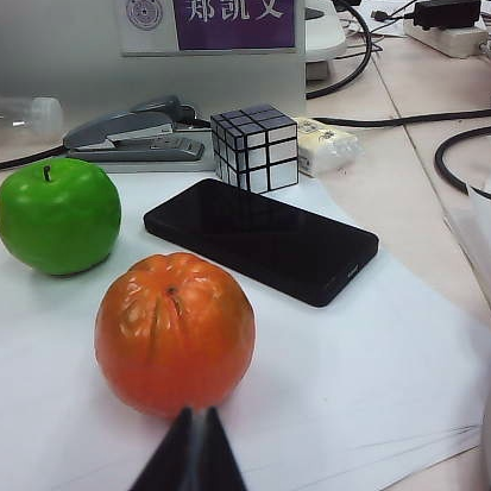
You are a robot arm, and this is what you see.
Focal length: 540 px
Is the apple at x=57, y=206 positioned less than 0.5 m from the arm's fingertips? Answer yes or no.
Yes
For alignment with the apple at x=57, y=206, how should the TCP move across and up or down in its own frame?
Left: 0.116 m / down: 0.098 m
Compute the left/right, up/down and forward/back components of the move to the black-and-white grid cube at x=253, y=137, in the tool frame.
Right: 0.006 m / down: 0.101 m / forward: 0.338 m
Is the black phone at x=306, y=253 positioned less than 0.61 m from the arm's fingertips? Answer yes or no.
Yes
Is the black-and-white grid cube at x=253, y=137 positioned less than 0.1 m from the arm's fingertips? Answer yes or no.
No
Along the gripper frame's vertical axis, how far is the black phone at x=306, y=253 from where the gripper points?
Down: 0.137 m
